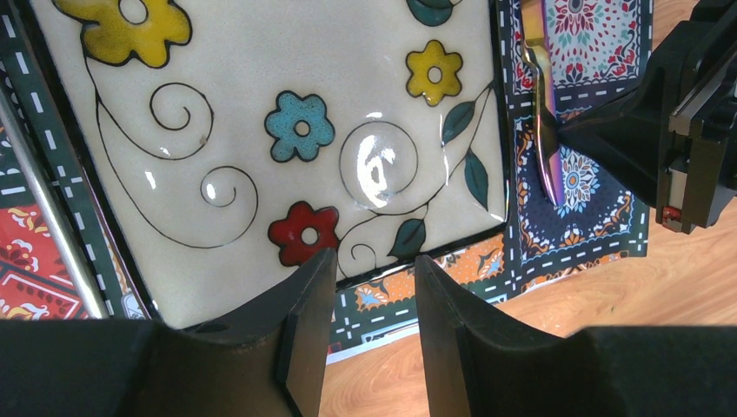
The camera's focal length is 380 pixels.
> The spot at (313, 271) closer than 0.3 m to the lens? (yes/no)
Yes
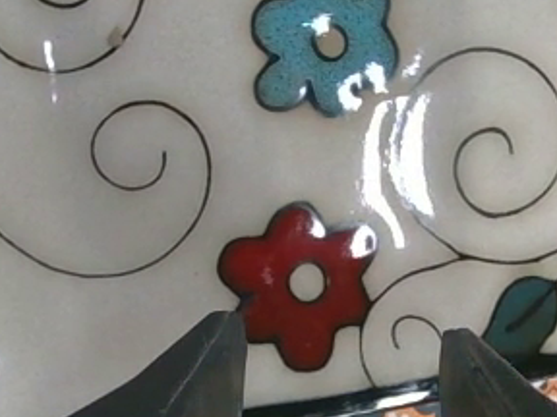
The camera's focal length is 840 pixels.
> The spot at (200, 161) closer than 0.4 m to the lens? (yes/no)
Yes
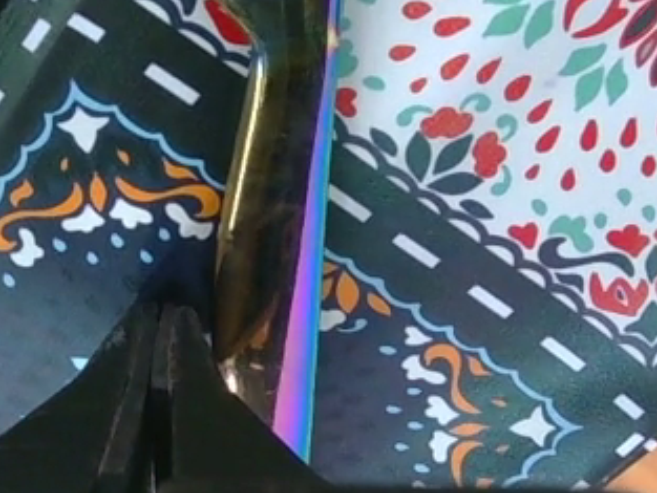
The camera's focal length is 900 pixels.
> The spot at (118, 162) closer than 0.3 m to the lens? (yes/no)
Yes
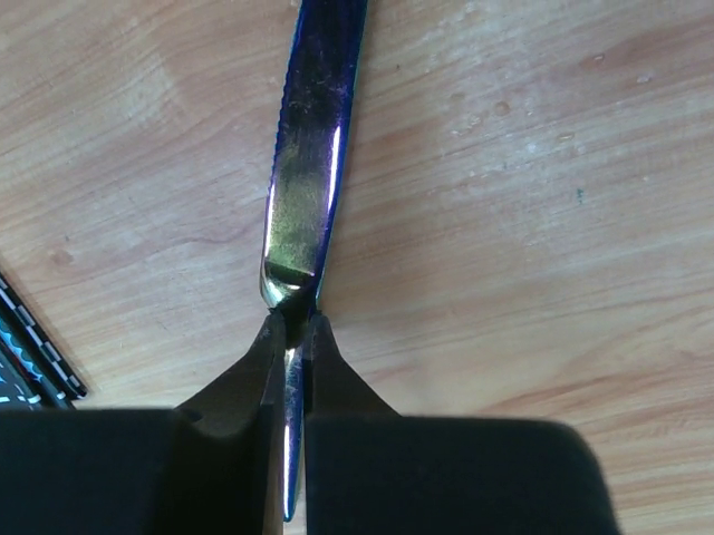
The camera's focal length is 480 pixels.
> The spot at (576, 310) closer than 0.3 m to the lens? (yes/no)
Yes
